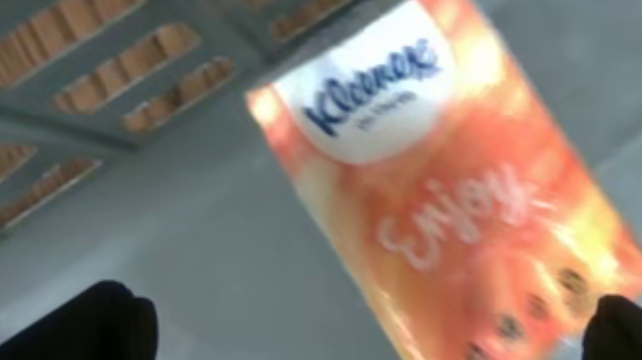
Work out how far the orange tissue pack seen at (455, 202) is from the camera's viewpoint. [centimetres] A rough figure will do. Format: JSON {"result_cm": 12}
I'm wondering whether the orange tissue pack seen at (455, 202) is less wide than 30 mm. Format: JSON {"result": false}
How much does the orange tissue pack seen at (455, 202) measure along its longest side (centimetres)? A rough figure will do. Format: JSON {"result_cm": 8}
